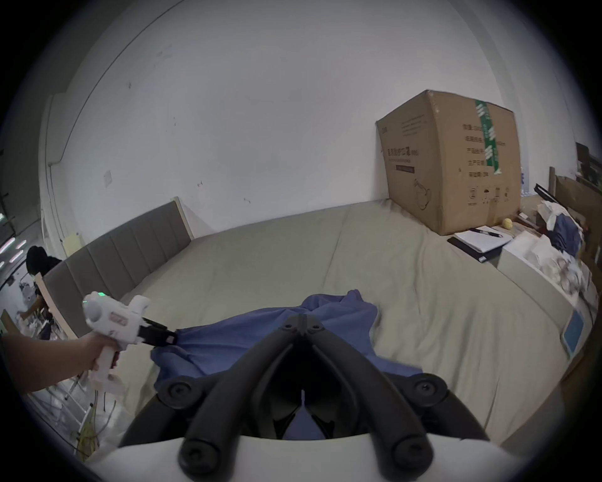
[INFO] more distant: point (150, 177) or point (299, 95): point (150, 177)
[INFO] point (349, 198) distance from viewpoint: 1.096 m
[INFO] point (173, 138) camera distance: 0.990 m
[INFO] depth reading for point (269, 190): 1.122 m
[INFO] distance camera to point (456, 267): 0.344 m
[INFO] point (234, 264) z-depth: 0.670 m
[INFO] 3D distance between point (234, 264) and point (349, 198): 0.803 m
